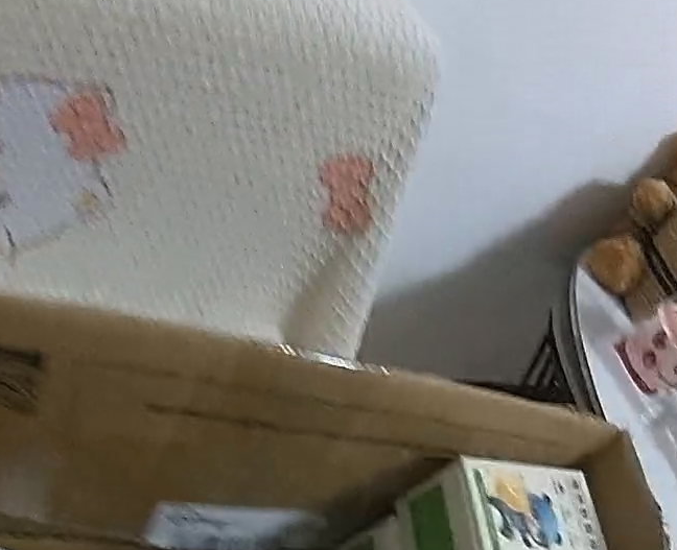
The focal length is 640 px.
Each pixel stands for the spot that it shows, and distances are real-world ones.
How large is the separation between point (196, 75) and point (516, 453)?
246 mm

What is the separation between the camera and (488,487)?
246 mm

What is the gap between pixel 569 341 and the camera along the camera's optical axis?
0.644 meters

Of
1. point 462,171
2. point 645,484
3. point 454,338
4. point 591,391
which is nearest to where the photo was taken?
point 645,484

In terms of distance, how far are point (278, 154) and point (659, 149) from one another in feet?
1.752

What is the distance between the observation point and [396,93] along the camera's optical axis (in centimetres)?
36.9

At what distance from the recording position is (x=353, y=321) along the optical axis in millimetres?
452

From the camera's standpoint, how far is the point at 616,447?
0.947 feet

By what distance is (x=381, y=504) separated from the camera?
0.281m

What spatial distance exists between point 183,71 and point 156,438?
0.195 m

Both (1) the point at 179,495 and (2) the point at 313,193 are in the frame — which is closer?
(1) the point at 179,495

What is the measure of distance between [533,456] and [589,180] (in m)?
0.522

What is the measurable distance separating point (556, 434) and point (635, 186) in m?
0.577

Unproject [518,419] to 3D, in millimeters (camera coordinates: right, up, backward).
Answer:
(76, -59, -259)

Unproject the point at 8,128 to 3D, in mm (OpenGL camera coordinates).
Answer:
(-171, 86, -305)

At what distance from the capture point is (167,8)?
0.954 feet

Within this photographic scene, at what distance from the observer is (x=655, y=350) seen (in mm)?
564

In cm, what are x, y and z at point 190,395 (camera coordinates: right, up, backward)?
(-4.8, -3.8, -20.2)

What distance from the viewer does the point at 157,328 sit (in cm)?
18.3

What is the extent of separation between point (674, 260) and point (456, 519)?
544 mm

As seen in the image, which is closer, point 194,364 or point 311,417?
point 194,364

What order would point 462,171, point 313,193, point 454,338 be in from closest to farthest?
point 313,193 < point 462,171 < point 454,338
